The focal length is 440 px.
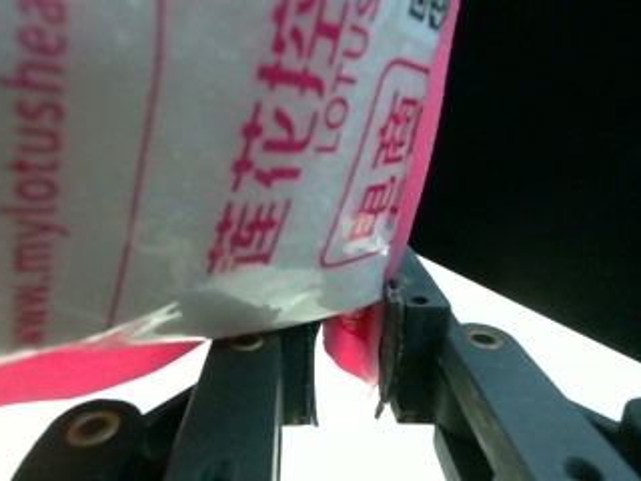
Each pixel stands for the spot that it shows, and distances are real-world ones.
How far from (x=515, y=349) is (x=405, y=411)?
0.024m

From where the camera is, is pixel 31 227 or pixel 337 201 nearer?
pixel 31 227

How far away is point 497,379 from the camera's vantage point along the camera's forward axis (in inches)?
2.45

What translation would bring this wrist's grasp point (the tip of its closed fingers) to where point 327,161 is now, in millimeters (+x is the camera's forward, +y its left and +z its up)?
(-55, 5, 17)

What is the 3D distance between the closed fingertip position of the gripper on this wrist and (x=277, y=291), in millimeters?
47

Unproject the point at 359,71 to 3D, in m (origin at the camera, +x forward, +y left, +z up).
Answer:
(0.053, -0.005, 0.021)

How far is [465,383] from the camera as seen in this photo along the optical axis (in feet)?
0.213

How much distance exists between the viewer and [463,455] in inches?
2.73

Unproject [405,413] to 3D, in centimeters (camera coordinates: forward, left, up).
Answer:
(8.3, -1.6, -3.3)

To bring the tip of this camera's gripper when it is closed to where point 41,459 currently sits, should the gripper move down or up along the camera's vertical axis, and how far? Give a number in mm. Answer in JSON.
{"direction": "down", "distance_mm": 20}

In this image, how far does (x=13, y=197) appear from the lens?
0.130 feet

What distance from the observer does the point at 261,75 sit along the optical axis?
0.046 m

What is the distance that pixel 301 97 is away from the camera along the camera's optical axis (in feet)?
0.164

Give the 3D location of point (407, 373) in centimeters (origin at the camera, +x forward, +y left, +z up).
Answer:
(7.9, -1.6, -2.4)

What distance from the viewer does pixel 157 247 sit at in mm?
51

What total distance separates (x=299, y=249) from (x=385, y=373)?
0.110ft

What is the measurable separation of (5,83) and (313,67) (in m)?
0.030

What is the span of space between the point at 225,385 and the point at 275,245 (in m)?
0.021

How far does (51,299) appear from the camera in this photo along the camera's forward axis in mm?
48

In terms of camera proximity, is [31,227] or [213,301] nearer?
[31,227]

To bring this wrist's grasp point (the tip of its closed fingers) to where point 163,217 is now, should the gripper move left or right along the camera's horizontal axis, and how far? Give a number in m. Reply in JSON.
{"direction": "left", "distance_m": 0.024}

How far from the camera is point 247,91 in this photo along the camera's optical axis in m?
0.046

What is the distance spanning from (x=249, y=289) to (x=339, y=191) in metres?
0.020
